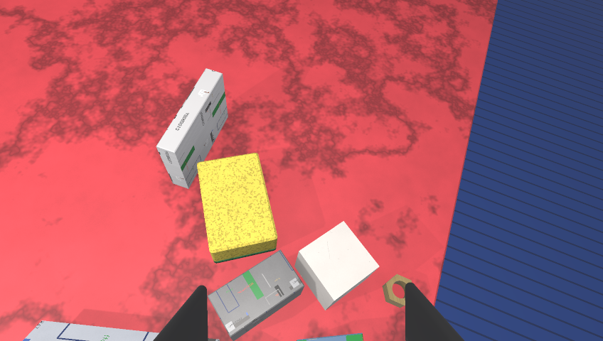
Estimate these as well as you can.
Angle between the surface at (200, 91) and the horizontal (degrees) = 0
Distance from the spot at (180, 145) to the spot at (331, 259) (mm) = 171
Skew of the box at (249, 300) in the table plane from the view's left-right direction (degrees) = 35
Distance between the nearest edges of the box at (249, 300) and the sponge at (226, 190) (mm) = 12
